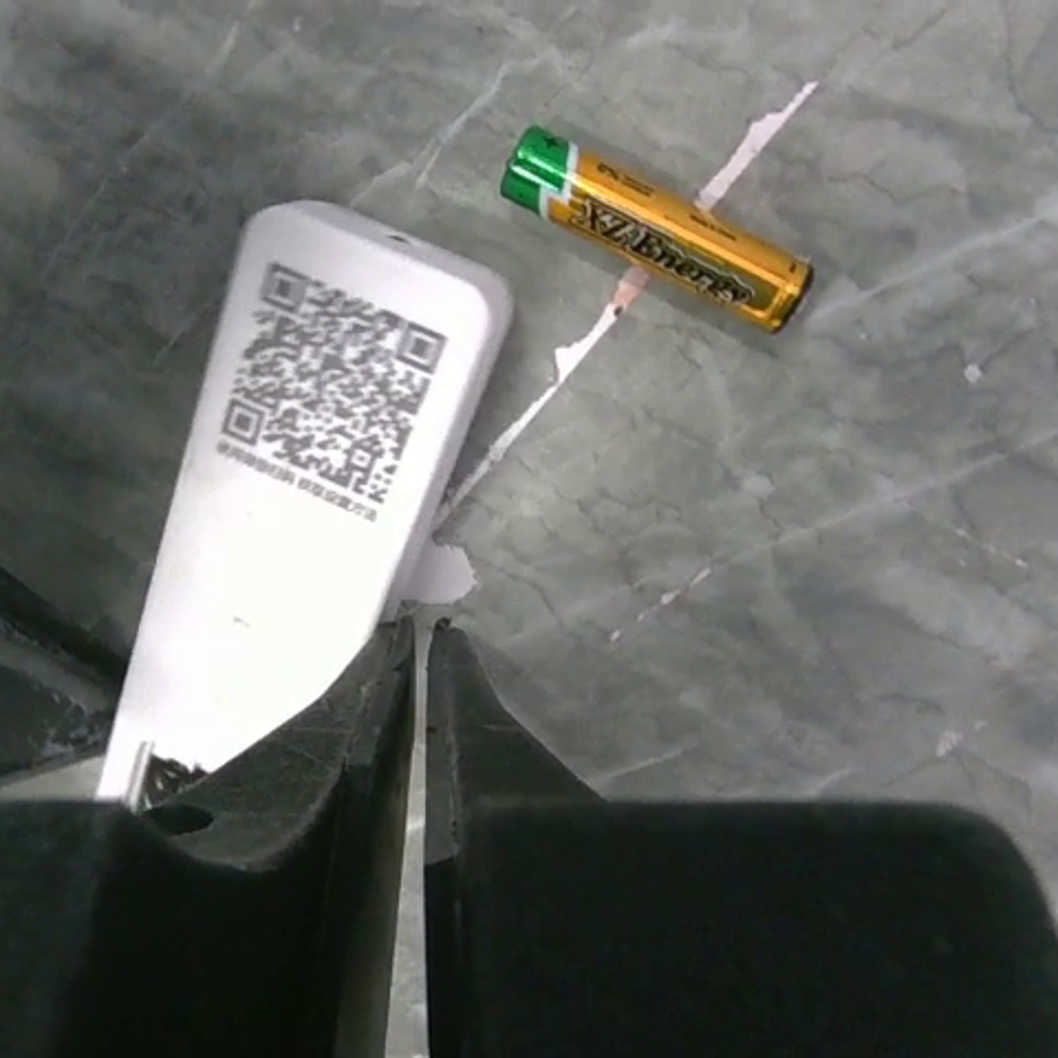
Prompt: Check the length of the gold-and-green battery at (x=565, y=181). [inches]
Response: 1.6

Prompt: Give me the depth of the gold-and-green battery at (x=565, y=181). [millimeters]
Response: 124

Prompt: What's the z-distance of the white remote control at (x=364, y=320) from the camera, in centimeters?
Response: 12.4

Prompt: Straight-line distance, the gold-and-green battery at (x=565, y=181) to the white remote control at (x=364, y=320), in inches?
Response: 1.2

